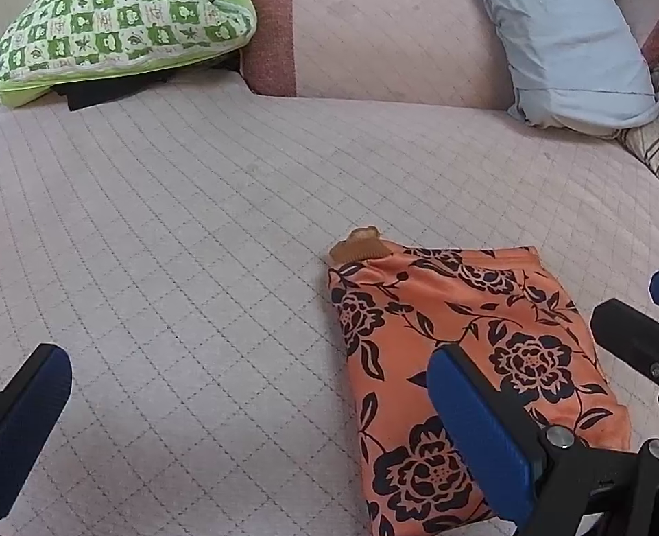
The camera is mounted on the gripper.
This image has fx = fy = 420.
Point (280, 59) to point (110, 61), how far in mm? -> 301 mm
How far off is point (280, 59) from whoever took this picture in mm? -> 684 mm
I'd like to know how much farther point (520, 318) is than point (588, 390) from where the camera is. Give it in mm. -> 56 mm
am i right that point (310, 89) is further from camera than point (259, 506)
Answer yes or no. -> Yes
